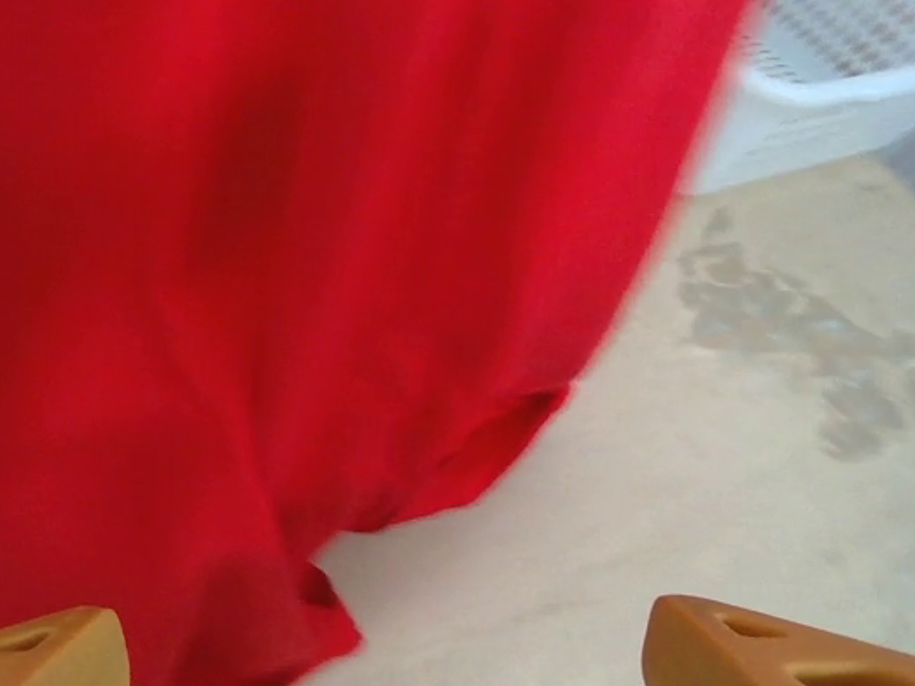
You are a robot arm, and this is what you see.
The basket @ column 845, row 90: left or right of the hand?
right

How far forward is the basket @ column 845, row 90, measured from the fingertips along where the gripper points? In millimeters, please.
287

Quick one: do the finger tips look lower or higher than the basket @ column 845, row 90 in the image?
lower

